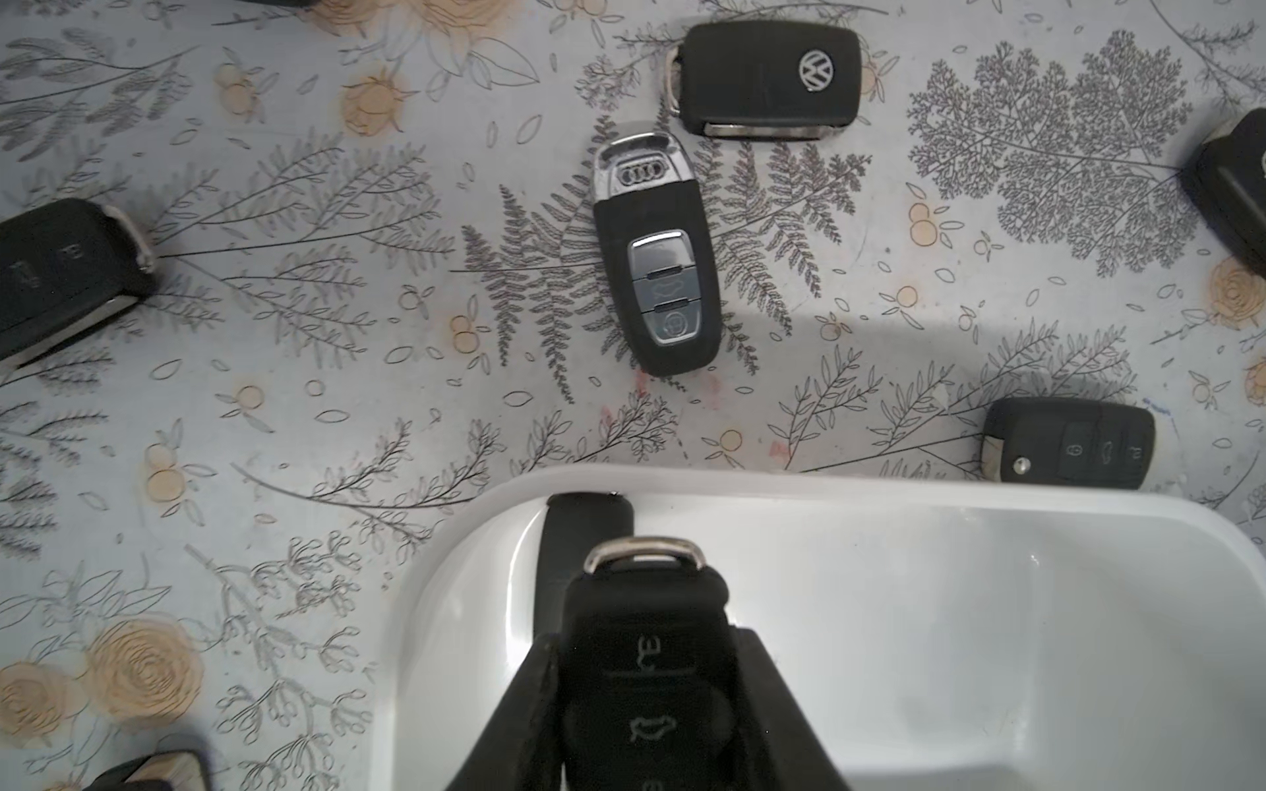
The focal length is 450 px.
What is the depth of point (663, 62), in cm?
16.6
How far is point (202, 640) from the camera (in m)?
0.164
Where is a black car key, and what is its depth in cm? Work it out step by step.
Location: (1052, 440)
Opposite edges: (984, 437), (1154, 447)
Size in pixels = sqrt((1154 - 984)^2 + (447 - 437)^2) = 170 px
Physical size ≈ 6.5 cm
Distance = focal length * physical size / size in pixels = 450 * 6.5 / 170 = 17.2 cm
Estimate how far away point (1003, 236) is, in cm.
17.9
